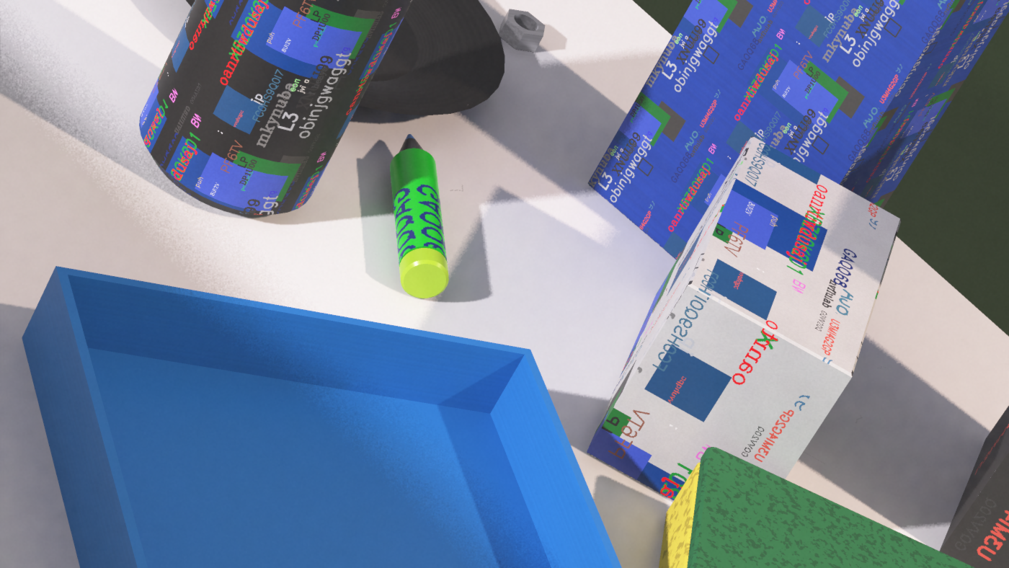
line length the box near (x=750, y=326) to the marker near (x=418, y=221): 0.14 m.
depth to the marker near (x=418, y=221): 1.15 m.
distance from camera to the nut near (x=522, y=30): 1.31 m.
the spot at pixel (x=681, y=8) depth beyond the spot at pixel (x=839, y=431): 1.92 m.
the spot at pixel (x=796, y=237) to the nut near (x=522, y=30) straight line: 0.22 m.
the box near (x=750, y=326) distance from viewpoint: 1.08 m.
